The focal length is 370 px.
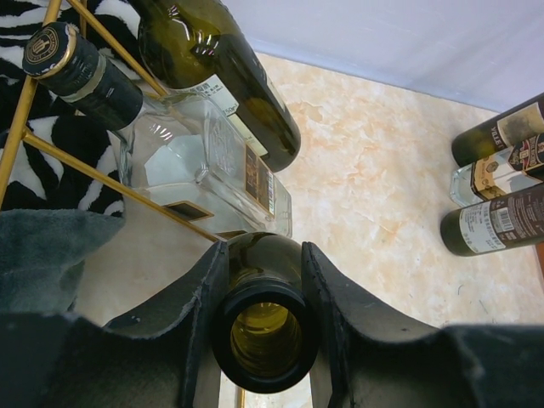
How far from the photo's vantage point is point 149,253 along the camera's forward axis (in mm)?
357

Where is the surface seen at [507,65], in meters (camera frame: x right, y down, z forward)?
(0.414, -0.244, 0.648)

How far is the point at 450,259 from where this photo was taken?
55.9 centimetres

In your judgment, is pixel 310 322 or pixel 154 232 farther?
pixel 154 232

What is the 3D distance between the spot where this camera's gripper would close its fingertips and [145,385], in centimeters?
10.2

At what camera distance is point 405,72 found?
624 mm

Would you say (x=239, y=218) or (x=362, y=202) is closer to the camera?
(x=239, y=218)

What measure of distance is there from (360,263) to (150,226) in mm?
267

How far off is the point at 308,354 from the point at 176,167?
156 millimetres

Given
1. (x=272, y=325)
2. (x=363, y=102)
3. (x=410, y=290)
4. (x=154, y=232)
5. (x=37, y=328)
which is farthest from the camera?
(x=363, y=102)

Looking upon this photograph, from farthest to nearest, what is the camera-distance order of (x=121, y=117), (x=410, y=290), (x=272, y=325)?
(x=410, y=290), (x=121, y=117), (x=272, y=325)

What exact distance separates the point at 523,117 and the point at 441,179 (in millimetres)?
142

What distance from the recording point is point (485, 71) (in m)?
0.653

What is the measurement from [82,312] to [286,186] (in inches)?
10.26

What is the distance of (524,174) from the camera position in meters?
0.505

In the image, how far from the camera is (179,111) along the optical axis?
8.90 inches

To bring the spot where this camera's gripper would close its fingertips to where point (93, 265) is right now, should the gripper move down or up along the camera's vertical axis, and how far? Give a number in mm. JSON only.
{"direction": "down", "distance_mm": 37}

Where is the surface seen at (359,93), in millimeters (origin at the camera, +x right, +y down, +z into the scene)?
(138, -174, 577)

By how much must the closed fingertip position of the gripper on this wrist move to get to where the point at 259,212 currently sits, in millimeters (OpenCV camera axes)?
(-8, -13, 156)

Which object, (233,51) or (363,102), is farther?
(363,102)

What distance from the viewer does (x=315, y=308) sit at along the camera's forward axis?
84 millimetres

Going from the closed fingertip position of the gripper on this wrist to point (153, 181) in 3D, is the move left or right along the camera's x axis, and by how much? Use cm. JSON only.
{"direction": "left", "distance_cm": 7.2}

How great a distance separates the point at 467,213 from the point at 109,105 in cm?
50.7

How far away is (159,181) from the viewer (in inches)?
8.93

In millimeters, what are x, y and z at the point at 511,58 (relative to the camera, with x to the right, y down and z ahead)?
(409, -249, 628)

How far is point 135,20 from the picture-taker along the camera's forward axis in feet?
1.215

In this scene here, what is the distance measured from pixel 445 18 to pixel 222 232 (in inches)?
17.86
